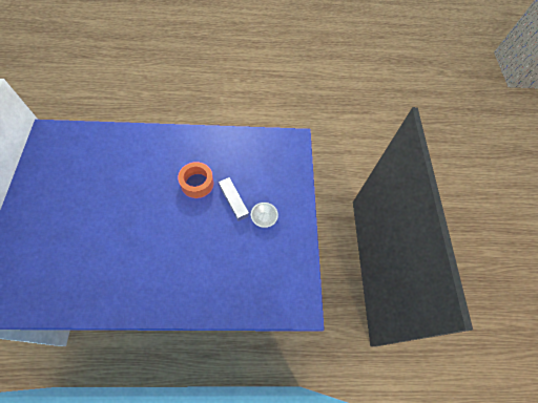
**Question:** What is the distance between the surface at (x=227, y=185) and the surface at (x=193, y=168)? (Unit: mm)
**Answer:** About 128 millimetres

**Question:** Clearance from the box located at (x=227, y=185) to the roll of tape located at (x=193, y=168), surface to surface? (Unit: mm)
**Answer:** About 21 millimetres

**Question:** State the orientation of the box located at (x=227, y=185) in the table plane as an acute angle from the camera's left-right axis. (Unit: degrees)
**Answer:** About 62 deg

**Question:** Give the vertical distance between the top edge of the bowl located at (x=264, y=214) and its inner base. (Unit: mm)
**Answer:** About 20 millimetres

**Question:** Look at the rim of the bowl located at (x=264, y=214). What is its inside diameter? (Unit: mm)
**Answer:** About 78 millimetres

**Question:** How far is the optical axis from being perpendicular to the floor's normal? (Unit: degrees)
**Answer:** About 64 deg

